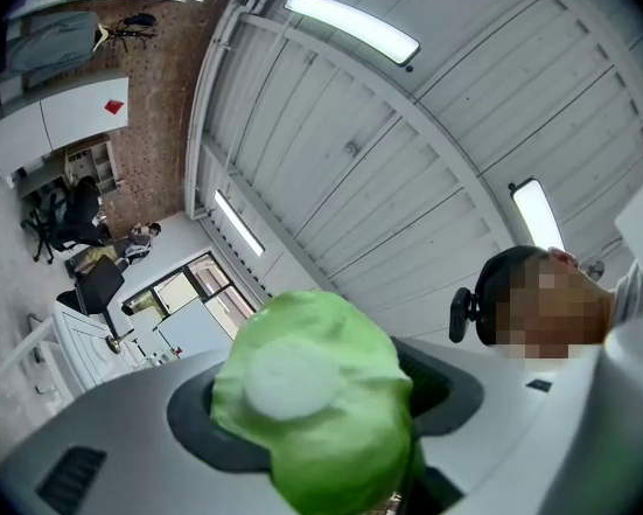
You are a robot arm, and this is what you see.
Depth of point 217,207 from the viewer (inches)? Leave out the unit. 123.8
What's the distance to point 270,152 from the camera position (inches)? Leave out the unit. 74.3
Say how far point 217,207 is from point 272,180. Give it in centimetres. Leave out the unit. 179.4
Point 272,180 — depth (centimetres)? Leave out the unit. 207.7
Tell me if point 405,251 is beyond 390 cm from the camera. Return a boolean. False
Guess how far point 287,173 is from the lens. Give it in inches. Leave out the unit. 75.0
